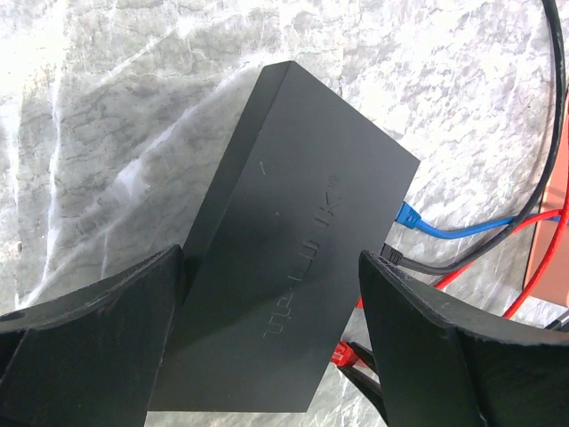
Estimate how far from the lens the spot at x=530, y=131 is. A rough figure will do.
The camera is 30 cm from the spot at x=530, y=131.
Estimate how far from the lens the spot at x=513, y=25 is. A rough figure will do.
The camera is 25 cm from the spot at x=513, y=25.
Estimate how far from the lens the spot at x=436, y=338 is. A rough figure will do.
The camera is 7 cm from the spot at x=436, y=338.
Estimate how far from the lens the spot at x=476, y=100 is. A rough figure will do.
The camera is 25 cm from the spot at x=476, y=100.
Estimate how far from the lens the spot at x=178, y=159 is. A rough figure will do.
The camera is 15 cm from the spot at x=178, y=159.
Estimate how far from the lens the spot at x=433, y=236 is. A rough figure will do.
The camera is 25 cm from the spot at x=433, y=236.
